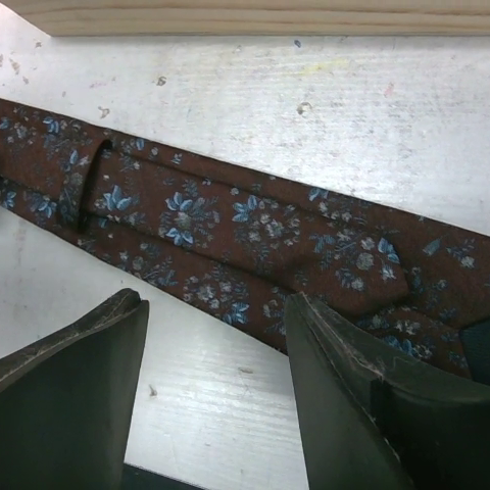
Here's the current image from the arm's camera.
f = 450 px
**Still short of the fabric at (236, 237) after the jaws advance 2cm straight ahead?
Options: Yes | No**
Yes

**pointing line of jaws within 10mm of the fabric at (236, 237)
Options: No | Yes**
No

